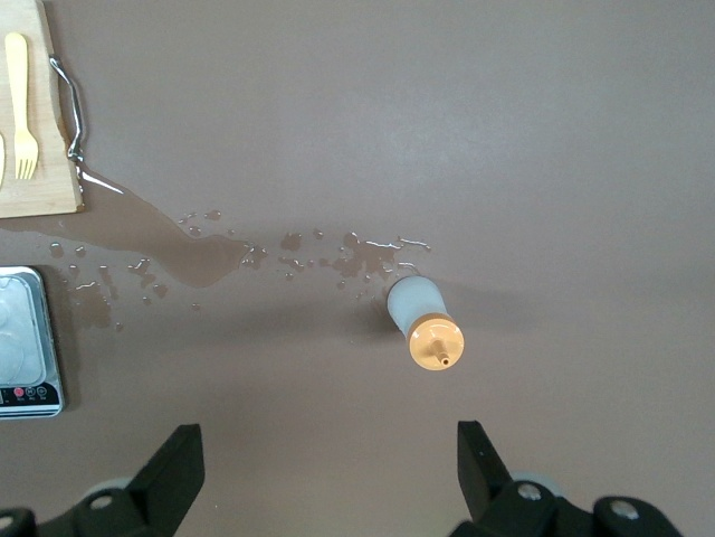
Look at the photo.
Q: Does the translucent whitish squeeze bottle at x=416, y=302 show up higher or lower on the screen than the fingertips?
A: higher
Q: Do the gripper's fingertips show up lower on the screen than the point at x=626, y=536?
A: no
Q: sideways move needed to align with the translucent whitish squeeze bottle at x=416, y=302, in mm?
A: right 76
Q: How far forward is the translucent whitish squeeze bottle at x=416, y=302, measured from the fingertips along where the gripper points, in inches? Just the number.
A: 12.5
